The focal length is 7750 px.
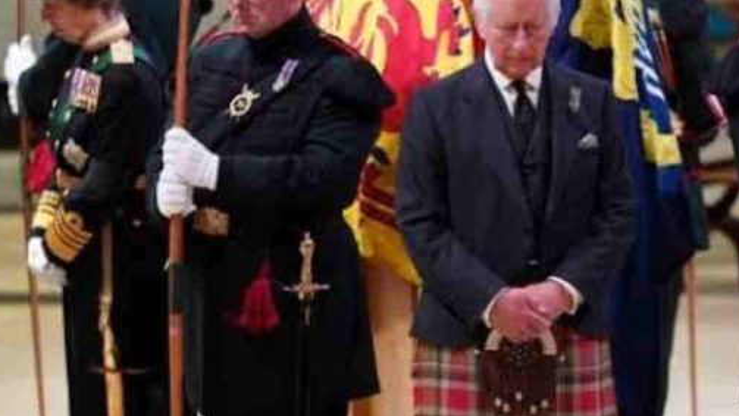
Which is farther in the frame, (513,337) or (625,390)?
(625,390)

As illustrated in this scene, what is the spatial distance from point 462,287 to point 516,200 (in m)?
0.27

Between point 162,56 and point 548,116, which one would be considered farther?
point 162,56

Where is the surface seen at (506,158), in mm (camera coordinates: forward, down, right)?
(17029, -110, 300)

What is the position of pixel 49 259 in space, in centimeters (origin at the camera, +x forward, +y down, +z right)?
(1950, 13, -80)

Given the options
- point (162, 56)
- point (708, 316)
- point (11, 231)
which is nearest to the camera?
point (162, 56)

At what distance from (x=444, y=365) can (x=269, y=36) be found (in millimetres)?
972

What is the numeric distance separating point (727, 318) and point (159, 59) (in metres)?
10.6

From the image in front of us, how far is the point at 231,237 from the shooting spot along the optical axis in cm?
1762

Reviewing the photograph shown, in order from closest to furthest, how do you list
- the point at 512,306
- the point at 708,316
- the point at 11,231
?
the point at 512,306
the point at 708,316
the point at 11,231

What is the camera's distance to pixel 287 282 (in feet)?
57.4

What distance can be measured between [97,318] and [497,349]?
2.83 m

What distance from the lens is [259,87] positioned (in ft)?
57.7

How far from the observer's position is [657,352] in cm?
2244

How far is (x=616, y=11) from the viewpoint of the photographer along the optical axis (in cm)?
1943

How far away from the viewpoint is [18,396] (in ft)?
89.5

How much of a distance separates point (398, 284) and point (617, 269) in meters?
2.28

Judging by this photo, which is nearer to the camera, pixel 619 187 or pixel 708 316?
pixel 619 187

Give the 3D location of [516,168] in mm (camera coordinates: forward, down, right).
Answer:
(17059, -87, 323)

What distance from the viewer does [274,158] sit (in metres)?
17.4

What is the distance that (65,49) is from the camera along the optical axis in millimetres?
19941

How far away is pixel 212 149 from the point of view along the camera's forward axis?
1760cm

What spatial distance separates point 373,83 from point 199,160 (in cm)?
62
